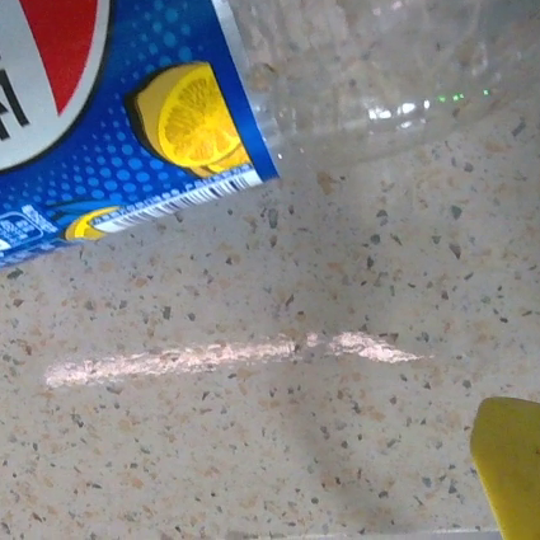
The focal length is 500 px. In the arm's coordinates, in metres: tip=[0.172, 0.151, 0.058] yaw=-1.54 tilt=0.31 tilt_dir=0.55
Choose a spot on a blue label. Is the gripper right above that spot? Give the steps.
Blue label: pixel (51, 102)
Going straight down, the gripper lands at: (252, 328)
Gap right in the image ≈ -0.024 m
Gap up in the image ≈ 0.058 m
Image right, in the arm's axes = (cos(yaw), sin(yaw)) = (cos(-1.54), sin(-1.54)) = (0.031, -1.000)
Image up, in the arm's axes = (-sin(yaw), cos(yaw)) = (1.000, 0.031)
Move = gap right · image right + gap up · image up = -0.024 · (0.031, -1.000) + 0.058 · (1.000, 0.031) = (0.057, 0.026) m
Target = tip + move = (0.172, 0.151) + (0.057, 0.026) = (0.229, 0.177) m
Length of the move = √(0.057² + 0.026²) = 0.063 m
Lined up (within 0.02 m)? 0.063 ≥ 0.02, so no
